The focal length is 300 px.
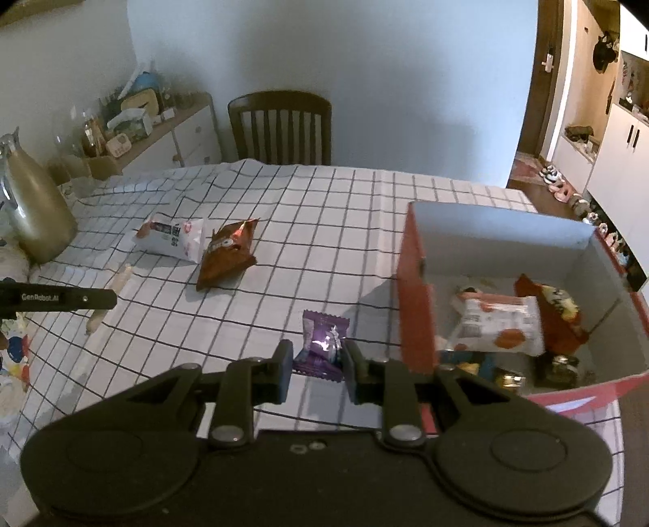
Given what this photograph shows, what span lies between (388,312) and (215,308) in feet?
0.68

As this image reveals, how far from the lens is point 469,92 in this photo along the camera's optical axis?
2.845 ft

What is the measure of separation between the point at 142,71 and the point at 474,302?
4.590ft

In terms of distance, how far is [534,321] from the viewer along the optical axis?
0.23m

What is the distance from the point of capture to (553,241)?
29.9 cm

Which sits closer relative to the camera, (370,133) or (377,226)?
(377,226)

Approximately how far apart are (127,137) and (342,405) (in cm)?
92.4

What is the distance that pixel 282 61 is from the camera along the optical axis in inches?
35.97

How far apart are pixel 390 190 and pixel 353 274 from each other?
0.695ft

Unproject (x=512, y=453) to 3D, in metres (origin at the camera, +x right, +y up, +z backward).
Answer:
(0.039, -0.035, -0.043)

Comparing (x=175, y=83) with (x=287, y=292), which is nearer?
(x=287, y=292)

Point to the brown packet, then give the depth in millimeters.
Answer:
[228,253], 355 millimeters

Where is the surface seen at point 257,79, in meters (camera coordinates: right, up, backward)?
(-0.236, 0.766, -0.977)

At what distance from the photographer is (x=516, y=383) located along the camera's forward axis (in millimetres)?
232

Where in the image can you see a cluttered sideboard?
(154, 134)

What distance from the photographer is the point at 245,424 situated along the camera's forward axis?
0.06 metres

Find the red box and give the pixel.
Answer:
(413, 292)

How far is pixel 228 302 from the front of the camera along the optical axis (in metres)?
0.36

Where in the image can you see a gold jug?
(34, 211)

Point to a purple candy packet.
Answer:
(322, 338)

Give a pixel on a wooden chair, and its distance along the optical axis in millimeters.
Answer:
(280, 125), 1090 millimeters

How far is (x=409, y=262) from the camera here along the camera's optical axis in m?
0.29

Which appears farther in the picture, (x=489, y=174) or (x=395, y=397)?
(x=489, y=174)
